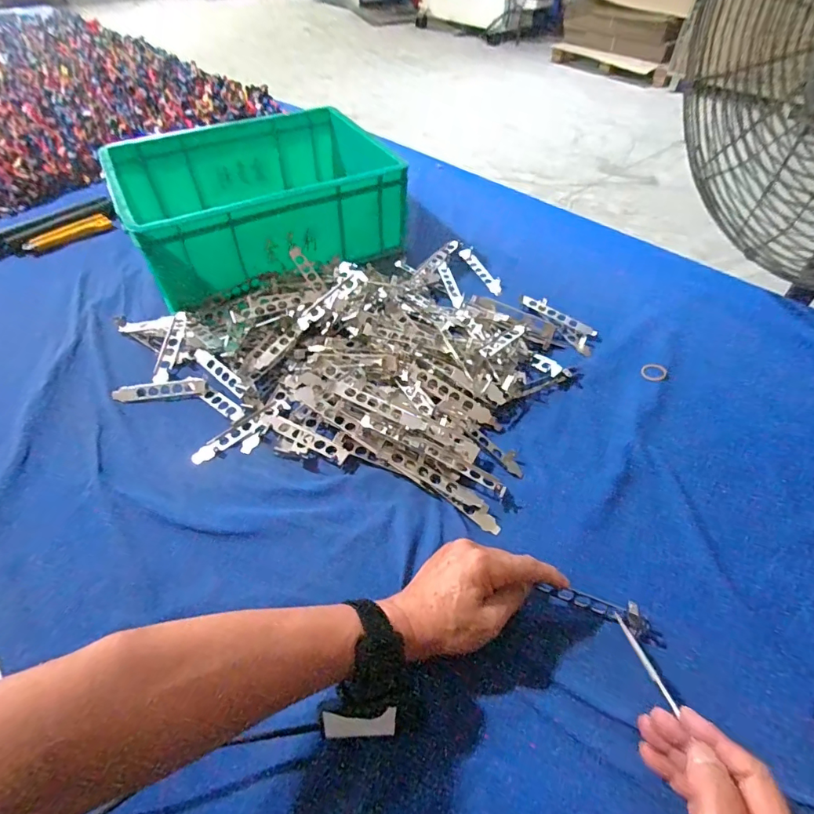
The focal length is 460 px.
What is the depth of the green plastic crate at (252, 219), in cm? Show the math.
Edges: (129, 235), (405, 162)
Actual size ≈ 47.4 cm
Size in the image = √((405 - 129)² + (235 - 162)²) = 285 px
Distance = focal length × actual size / size in the image = 460 × 47.4 / 285 = 76.5 cm
